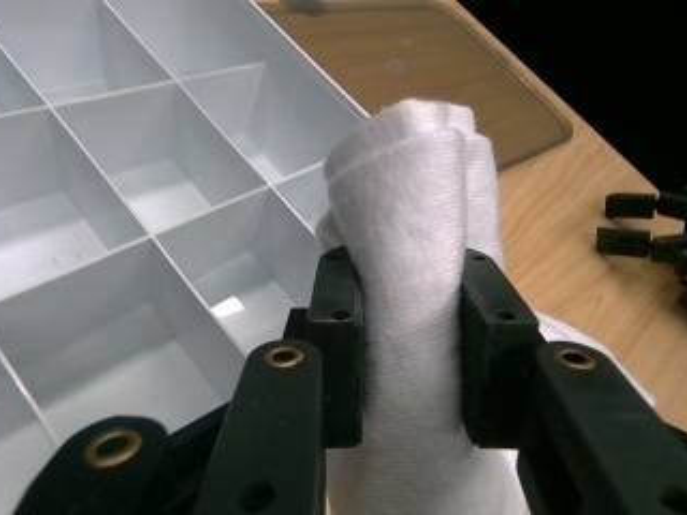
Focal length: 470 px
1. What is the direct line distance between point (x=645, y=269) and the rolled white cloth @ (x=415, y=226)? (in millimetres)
I'd say 476 millimetres.
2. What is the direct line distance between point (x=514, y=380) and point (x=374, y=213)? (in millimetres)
I'd say 39 millimetres.
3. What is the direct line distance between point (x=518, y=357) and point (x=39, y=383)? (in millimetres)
I'd say 231 millimetres.
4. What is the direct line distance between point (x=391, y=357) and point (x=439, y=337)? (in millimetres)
I'd say 10 millimetres.
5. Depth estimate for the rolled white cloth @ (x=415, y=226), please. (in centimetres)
The rolled white cloth @ (x=415, y=226) sits about 8.8 centimetres away.
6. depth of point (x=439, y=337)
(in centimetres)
I'd estimate 8.7 centimetres.
